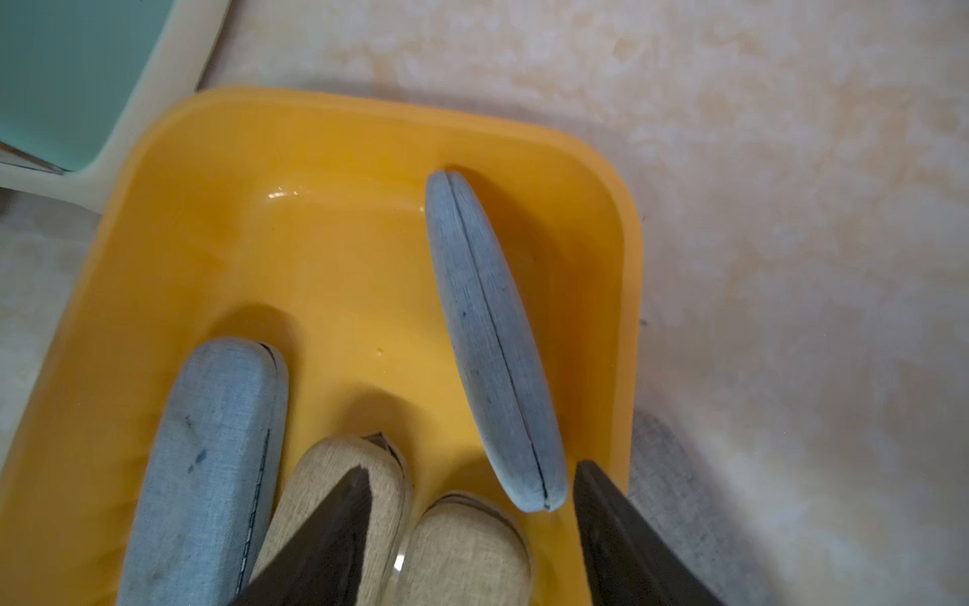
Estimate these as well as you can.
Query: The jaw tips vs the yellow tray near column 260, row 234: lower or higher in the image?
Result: lower
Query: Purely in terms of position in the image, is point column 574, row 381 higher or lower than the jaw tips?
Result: higher
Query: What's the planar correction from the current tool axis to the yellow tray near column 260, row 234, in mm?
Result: 146 millimetres left, 20 millimetres up
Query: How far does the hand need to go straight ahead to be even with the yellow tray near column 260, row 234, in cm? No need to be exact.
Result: 16 centimetres
